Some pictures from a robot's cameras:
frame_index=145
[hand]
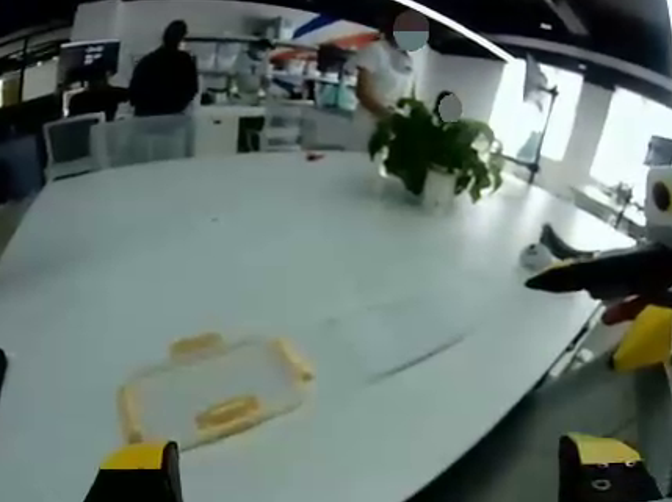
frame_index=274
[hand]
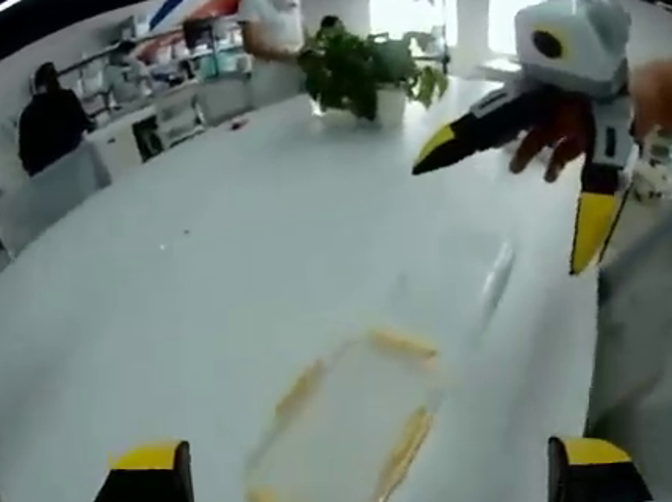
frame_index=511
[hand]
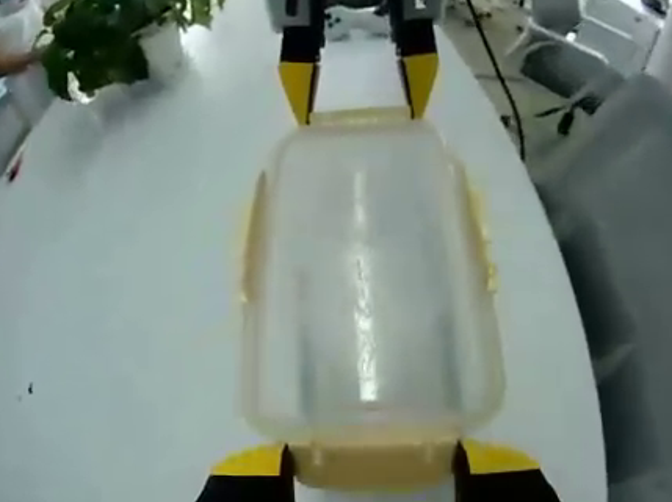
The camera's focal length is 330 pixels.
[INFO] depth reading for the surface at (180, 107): 45.0 cm
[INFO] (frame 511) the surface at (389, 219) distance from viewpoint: 21.0 cm
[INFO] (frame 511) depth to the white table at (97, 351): 26.0 cm
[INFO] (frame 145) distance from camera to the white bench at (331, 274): 52.3 cm
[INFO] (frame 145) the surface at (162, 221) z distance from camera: 61.9 cm
